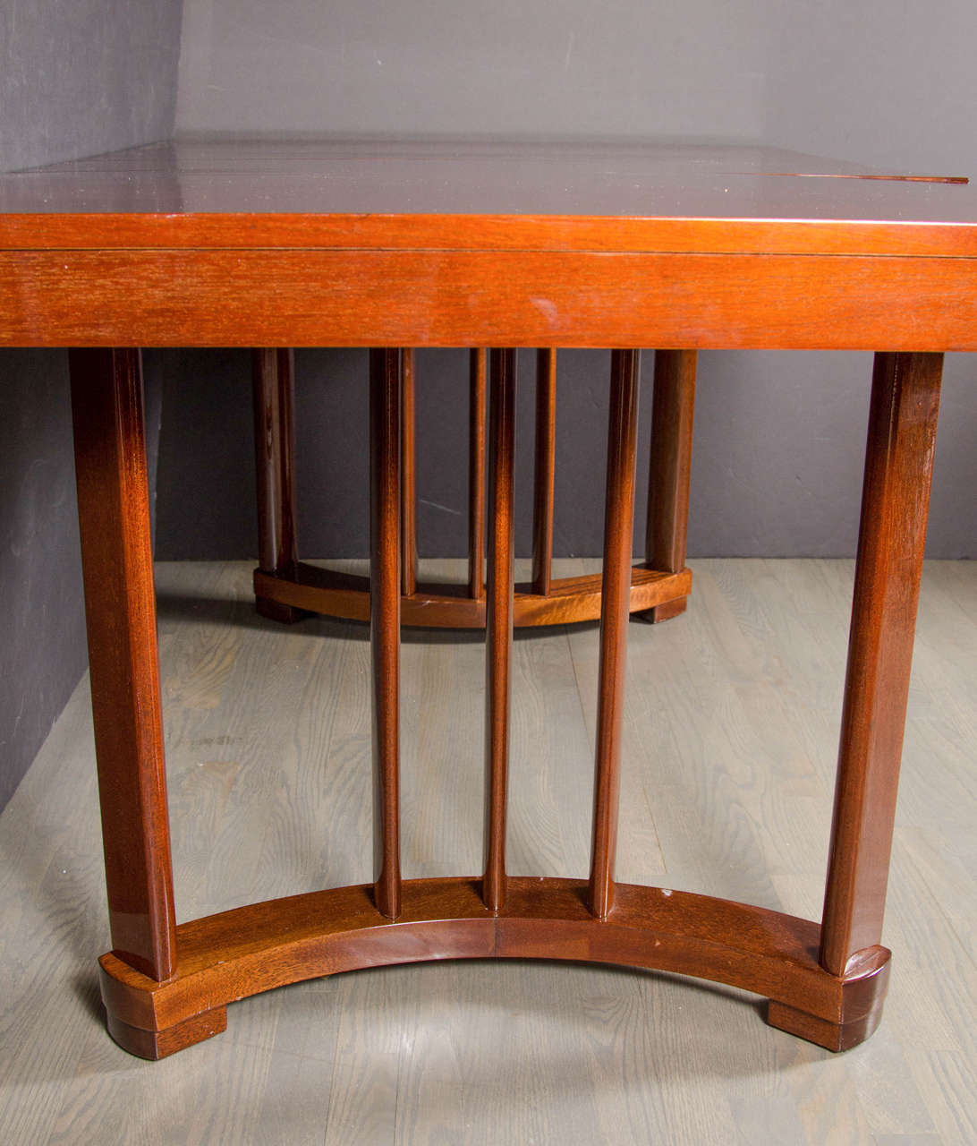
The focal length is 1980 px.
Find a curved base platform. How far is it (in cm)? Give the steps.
Position in the image: (483, 934)
Edges: (100, 962), (884, 952)
Span in pixels = √((884 - 100)² + (962 - 952)²) = 784 px
Physical span ≈ 74.4 cm
Distance from the camera = focal length × physical span / span in pixels = 1980 × 74.4 / 784 = 187.9 cm
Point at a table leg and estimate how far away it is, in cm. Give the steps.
Position in the image: (878, 692)
Edges: (837, 1047), (912, 354)
Span in pixels = √((912 - 837)² + (1047 - 354)²) = 697 px
Physical span ≈ 61.4 cm
Distance from the camera = focal length × physical span / span in pixels = 1980 × 61.4 / 697 = 174.4 cm
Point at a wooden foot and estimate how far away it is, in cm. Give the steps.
Position in the image: (849, 1009)
Edges: (788, 1034), (887, 981)
Span in pixels = √((887 - 788)² + (1034 - 981)²) = 112 px
Physical span ≈ 10.5 cm
Distance from the camera = focal length × physical span / span in pixels = 1980 × 10.5 / 112 = 185.6 cm
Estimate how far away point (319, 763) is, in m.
2.36
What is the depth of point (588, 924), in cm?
188.6
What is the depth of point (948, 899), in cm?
207.9
